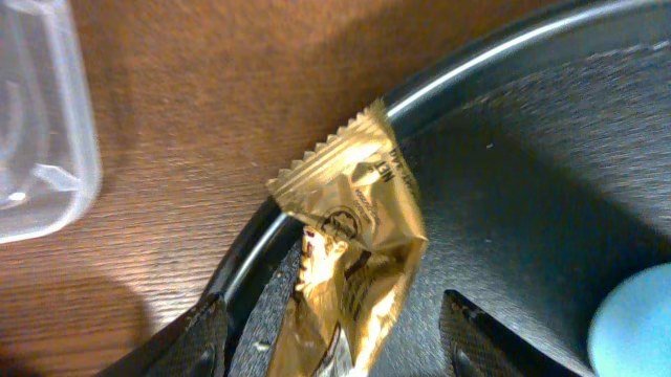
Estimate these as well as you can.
Prompt: Distance of point <557, 198> relative to point <356, 182> (centimeters)?
Response: approx. 8.4 centimeters

Prompt: Distance of point <593, 174> relative to point <77, 103> (centimeters)?
Response: approx. 17.8 centimeters

Prompt: Between point <557, 198> and point <356, 182>, what's closest to the camera?
Response: point <356, 182>

Prompt: Please estimate how far point <524, 316> lies from point <159, 243>. Give it in centimeters.
Response: approx. 14.0 centimeters

Prompt: If I'm looking through this camera, how far away is point <515, 314> (centimeters)?
Response: approx. 12.7 centimeters

Prompt: From where this photo was taken, how far away is point <593, 174> (centimeters)?
Response: approx. 11.7 centimeters

